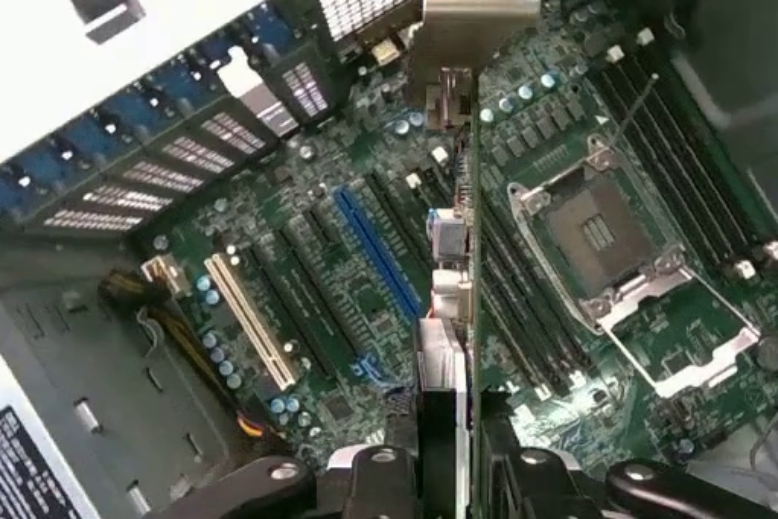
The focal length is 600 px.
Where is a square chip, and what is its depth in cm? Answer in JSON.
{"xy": [591, 222], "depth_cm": 35.2}
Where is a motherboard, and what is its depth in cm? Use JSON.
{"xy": [608, 191], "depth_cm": 35.0}
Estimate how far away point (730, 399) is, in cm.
35.2
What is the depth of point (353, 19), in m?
0.30
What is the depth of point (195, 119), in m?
0.25
